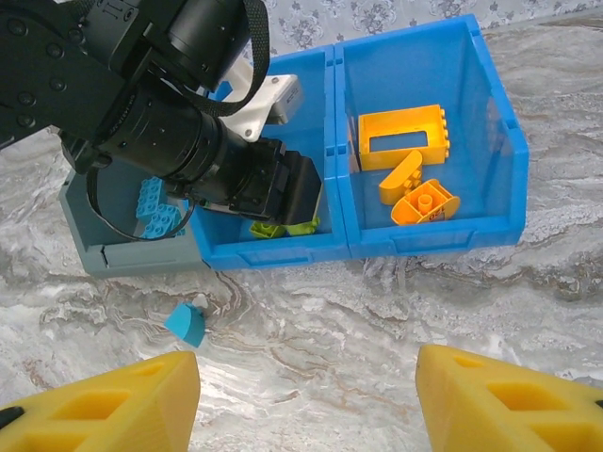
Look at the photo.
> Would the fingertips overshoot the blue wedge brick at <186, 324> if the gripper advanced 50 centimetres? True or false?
True.
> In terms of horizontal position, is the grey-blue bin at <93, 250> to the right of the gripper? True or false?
False.
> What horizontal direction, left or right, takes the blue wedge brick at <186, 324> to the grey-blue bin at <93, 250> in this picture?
Left.
